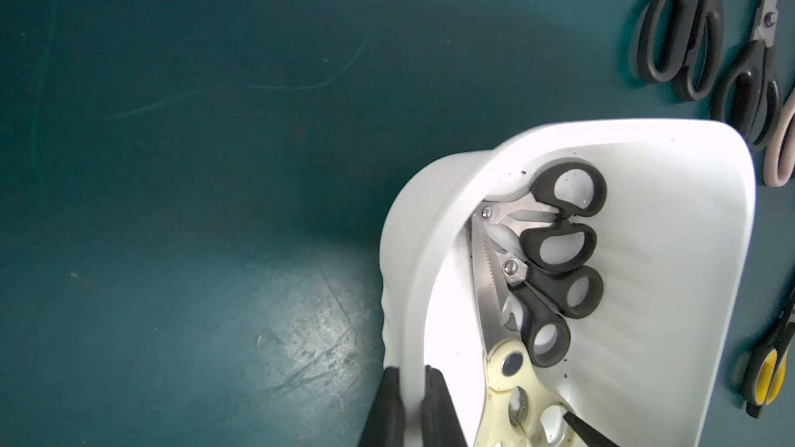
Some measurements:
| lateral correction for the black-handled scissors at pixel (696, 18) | Right. |
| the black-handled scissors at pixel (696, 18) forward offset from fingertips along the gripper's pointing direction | 0.163 m. |
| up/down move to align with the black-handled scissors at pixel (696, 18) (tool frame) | 0.113 m up. |
